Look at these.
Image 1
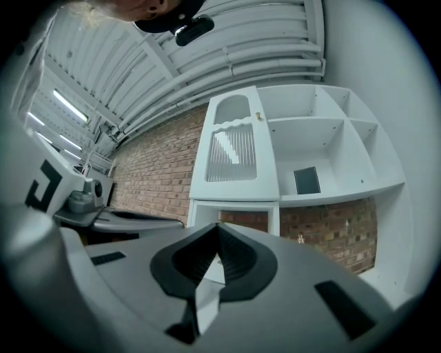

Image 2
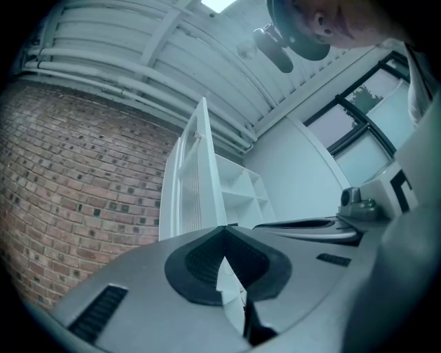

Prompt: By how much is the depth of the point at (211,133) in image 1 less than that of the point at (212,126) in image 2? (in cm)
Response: 75.8 cm

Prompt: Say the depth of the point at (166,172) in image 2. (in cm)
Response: 64.5 cm

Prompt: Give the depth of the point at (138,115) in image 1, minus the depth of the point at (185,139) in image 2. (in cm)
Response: 116.9 cm

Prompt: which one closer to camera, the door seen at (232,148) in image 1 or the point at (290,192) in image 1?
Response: The door seen at (232,148) in image 1

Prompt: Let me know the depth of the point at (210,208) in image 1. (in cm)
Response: 45.0 cm

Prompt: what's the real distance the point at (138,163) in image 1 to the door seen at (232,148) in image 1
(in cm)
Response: 154.3 cm

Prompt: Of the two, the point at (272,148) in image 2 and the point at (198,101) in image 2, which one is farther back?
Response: The point at (272,148) in image 2

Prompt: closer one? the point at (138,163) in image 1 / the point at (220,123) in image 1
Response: The point at (220,123) in image 1

